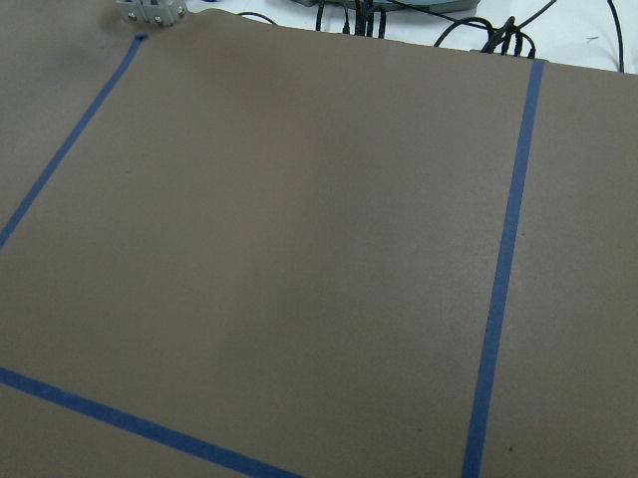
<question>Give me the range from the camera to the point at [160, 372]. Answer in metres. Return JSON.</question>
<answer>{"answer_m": 0.320}</answer>
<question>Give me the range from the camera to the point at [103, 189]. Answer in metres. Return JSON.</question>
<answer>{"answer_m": 0.402}</answer>
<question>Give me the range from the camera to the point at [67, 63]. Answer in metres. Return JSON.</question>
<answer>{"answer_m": 0.489}</answer>
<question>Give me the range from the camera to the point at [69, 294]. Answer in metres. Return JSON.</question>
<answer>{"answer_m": 0.356}</answer>
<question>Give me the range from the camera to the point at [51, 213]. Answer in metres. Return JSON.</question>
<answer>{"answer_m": 0.395}</answer>
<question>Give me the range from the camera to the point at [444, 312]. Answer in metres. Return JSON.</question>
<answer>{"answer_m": 0.323}</answer>
